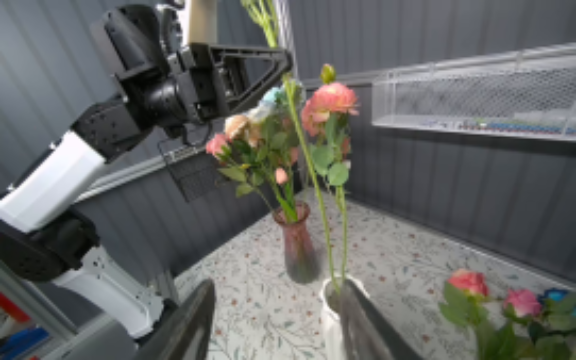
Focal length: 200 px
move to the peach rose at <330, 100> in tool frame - 8 centimeters right, 5 centimeters up and 25 centimeters forward.
